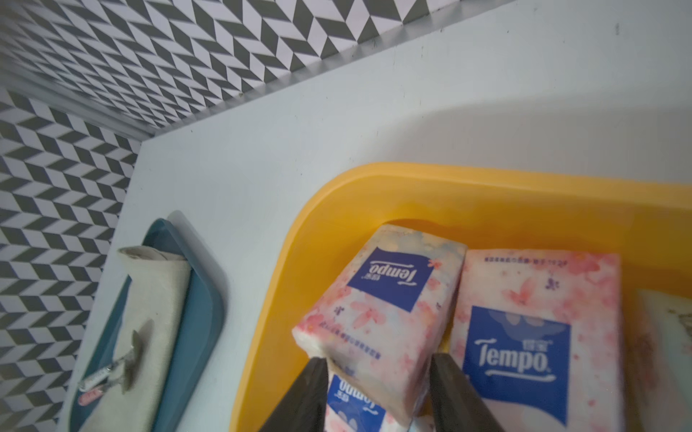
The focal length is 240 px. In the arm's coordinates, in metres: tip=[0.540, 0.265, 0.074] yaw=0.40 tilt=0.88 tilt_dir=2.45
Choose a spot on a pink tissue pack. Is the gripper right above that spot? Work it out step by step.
Pink tissue pack: at (378, 310)
Going straight down, the gripper lands at: (369, 362)
Gap right in the image ≈ 0.005 m
Gap up in the image ≈ 0.019 m
Image right, in the arm's axes = (cos(yaw), sin(yaw)) = (cos(0.40), sin(0.40)) = (0.921, 0.389)
Image up, in the arm's axes = (-sin(yaw), cos(yaw)) = (-0.389, 0.921)
Move = gap right × image right + gap up × image up = 0.005 × (0.921, 0.389) + 0.019 × (-0.389, 0.921) = (-0.003, 0.019) m
New position = tip + move = (0.540, 0.265) + (-0.003, 0.019) = (0.537, 0.284) m
Distance to move = √((-0.003)² + 0.019²) = 0.019 m
Lined up (within 0.02 m)? 0.019 < 0.02, so yes
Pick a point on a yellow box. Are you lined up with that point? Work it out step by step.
Yellow box: at (337, 187)
Going straight down, the gripper lands at: (369, 362)
Gap right in the image ≈ -0.006 m
Gap up in the image ≈ 0.065 m
Image right, in the arm's axes = (cos(yaw), sin(yaw)) = (cos(0.40), sin(0.40)) = (0.921, 0.389)
Image up, in the arm's axes = (-sin(yaw), cos(yaw)) = (-0.389, 0.921)
Move = gap right × image right + gap up × image up = -0.006 × (0.921, 0.389) + 0.065 × (-0.389, 0.921) = (-0.031, 0.058) m
New position = tip + move = (0.540, 0.265) + (-0.031, 0.058) = (0.509, 0.323) m
Distance to move = √((-0.031)² + 0.058²) = 0.066 m
Lined up (within 0.02 m)? 0.066 ≥ 0.02, so no
